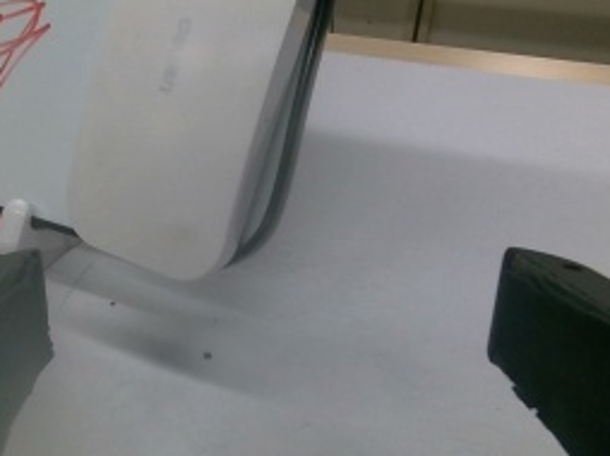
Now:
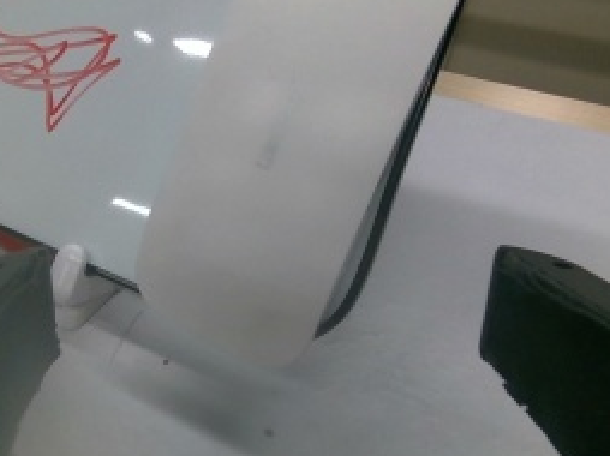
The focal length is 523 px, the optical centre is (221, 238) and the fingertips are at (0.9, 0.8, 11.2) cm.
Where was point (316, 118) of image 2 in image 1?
[208, 41]
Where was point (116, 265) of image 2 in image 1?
[55, 211]
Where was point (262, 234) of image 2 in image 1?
[170, 155]
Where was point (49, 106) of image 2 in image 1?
out of view
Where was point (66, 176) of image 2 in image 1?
[8, 138]
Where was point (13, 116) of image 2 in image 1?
out of view
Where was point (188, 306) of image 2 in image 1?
[114, 233]
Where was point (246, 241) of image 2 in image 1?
[157, 164]
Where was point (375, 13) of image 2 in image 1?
out of view
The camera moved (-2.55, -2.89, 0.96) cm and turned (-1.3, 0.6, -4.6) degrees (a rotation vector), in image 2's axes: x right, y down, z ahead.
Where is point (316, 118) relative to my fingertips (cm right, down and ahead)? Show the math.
In image 1: (208, 41)
Lens distortion: small
Without the rotation = (208, 41) rotated by (1.3, -0.6, 4.6) degrees = (219, 27)
Shift in x = 219 − 316 = -97 px
Pixels from centre = 219 − 221 = -2 px
Depth = (focal length × move right − pixels from centre × move ahead) ÷ shift = (523 × (-2.55) − (-2) × 0.96) ÷ (-97) = (-1333.65 − (-1.92)) ÷ (-97) = -1331.73 ÷ (-97) = 13.7 cm
Right of the camera = (x − centre x) × depth ÷ focal length = (316 − 221) × 13.7 ÷ 523 = 2.5 cm
Down from the camera = (y − centre y) × depth ÷ focal length = (118 − 238) × 13.7 ÷ 523 = -3.1 cm
From the fingertips = (right, down, depth) − fingertips = (2.5, -3.1, 13.7) − (0.9, 0.8, 11.2) = (1.6, -3.9, 2.5) cm
Would closing now pinch that exact spot? no
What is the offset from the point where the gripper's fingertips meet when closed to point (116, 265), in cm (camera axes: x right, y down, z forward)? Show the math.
In image 1: (55, 211)
Lens distortion: small
Without the rotation = (55, 211) rotated by (1.3, -0.6, 4.6) degrees = (52, 185)
Shift in y = 185 − 265 = -80 px
Pixels from centre = 185 − 238 = -53 px
Depth = (focal length × move down − pixels from centre × move ahead) ÷ shift = (523 × (-2.89) − (-53) × 0.96) ÷ (-80) = (-1511.47 − (-50.88)) ÷ (-80) = -1460.59 ÷ (-80) = 18.3 cm
Right of the camera = (x − centre x) × depth ÷ focal length = (116 − 221) × 18.3 ÷ 523 = -3.7 cm
Down from the camera = (y − centre y) × depth ÷ focal length = (265 − 238) × 18.3 ÷ 523 = 0.9 cm
From the fingertips = (right, down, depth) − fingertips = (-3.7, 0.9, 18.3) − (0.9, 0.8, 11.2) = (-4.6, 0.1, 7.1) cm
Would closing now pinch that exact spot? no
